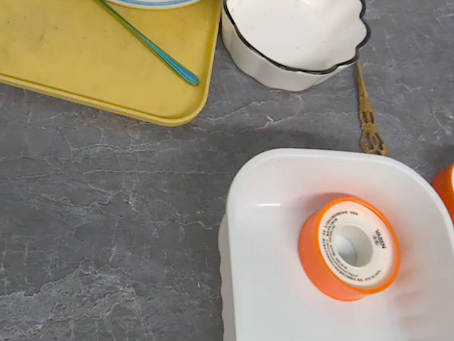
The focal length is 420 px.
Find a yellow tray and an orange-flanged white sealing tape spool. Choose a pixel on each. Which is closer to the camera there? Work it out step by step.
Yellow tray: pixel (36, 38), depth ≈ 37.6 cm
Orange-flanged white sealing tape spool: pixel (346, 237), depth ≈ 33.5 cm
Depths: 33.5 < 37.6
Closer to the camera: orange-flanged white sealing tape spool
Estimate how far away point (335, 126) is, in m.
0.397
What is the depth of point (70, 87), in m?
0.363
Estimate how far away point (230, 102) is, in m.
0.388
